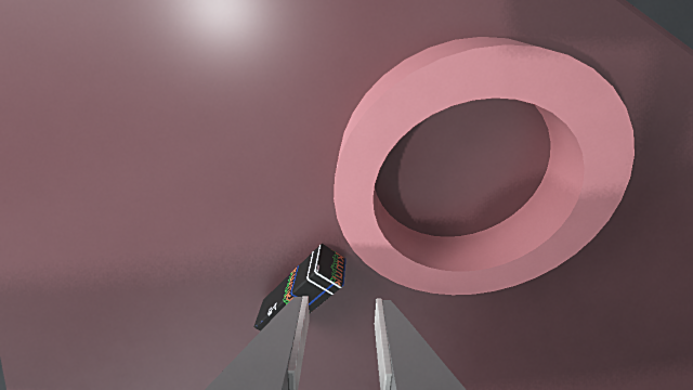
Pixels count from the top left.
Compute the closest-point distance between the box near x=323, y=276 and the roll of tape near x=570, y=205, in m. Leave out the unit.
0.021
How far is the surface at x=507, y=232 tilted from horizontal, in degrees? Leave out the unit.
90
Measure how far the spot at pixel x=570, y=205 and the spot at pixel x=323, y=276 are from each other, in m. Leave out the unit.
0.108
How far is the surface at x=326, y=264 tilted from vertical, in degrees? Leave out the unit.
0
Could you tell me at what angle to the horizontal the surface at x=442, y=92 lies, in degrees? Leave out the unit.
0
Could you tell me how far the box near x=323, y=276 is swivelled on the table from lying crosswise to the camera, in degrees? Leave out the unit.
51
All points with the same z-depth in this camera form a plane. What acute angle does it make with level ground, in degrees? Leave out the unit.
32
